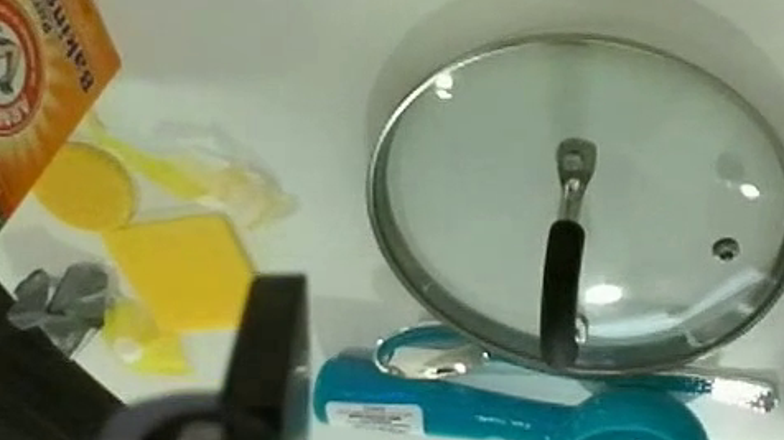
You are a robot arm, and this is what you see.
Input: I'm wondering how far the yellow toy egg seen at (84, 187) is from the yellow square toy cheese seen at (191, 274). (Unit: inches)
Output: 2.5
